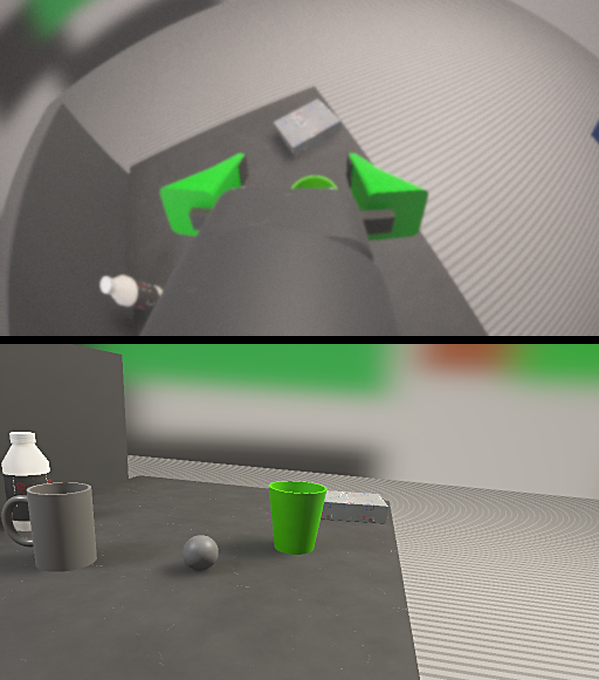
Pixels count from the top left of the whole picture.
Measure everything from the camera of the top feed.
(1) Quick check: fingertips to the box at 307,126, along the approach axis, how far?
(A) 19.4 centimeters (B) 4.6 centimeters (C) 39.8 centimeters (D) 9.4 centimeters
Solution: (C) 39.8 centimeters
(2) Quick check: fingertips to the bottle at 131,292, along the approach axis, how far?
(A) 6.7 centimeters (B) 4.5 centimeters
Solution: (B) 4.5 centimeters
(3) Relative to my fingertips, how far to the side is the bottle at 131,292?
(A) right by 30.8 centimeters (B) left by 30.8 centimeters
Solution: (B) left by 30.8 centimeters
